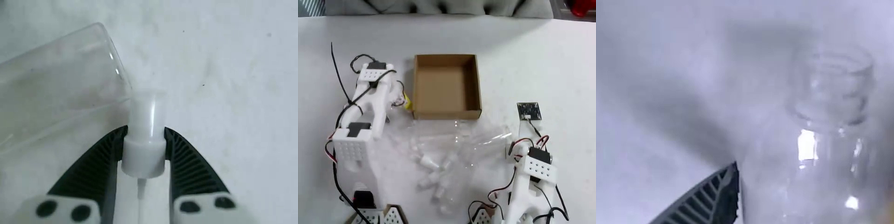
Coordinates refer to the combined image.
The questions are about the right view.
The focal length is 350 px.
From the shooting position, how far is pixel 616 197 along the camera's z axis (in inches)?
5.42

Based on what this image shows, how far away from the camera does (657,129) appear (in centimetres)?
11.2

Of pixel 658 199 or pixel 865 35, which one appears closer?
pixel 865 35

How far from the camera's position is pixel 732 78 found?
0.319 ft

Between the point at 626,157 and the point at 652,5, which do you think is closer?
the point at 652,5

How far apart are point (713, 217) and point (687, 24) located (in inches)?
2.11

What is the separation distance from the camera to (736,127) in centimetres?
10.9

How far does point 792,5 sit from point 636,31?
0.132ft

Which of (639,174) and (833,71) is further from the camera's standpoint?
(639,174)

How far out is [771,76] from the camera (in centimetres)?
9.8

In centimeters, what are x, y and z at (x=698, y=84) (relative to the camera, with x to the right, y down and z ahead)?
(-1.3, -0.8, 9.7)

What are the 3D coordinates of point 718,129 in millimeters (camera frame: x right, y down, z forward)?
(-8, 5, 107)

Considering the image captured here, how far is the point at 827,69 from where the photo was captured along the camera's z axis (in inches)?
3.64

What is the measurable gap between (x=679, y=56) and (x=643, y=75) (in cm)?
1.3

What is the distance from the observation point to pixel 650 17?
0.09 m

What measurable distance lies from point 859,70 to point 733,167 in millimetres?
52

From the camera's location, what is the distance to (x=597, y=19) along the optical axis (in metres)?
0.09
